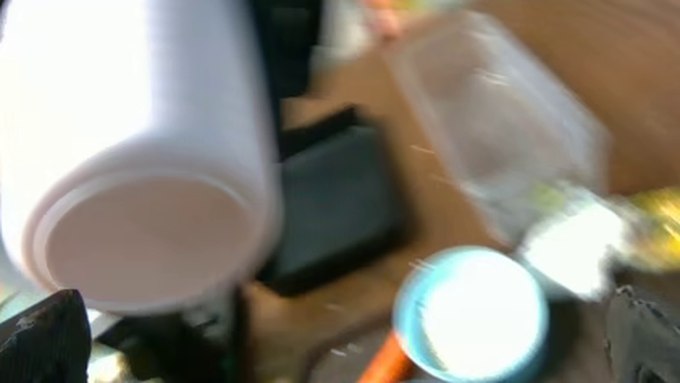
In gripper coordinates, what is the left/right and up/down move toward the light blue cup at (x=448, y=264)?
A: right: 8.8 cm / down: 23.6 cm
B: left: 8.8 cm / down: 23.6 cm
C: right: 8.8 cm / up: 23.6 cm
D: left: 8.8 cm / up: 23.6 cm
A

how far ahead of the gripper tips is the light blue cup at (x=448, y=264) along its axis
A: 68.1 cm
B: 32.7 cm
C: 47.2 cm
B

